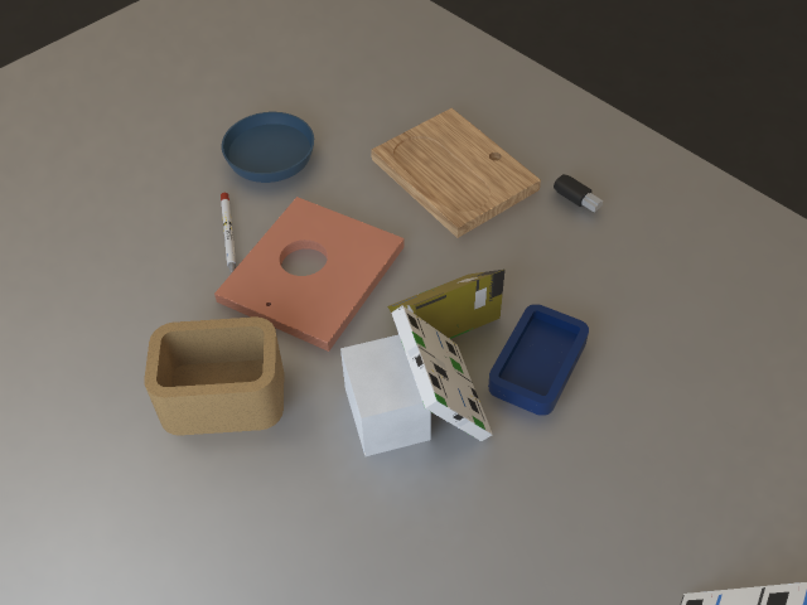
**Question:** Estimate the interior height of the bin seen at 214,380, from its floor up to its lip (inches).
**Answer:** 1.8

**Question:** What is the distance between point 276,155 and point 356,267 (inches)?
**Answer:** 6.8

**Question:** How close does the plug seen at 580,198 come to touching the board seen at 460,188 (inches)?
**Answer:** 0.5

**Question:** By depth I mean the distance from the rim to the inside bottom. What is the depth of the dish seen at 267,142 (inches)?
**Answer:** 0.4

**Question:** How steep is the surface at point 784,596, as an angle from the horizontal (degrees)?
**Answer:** 56

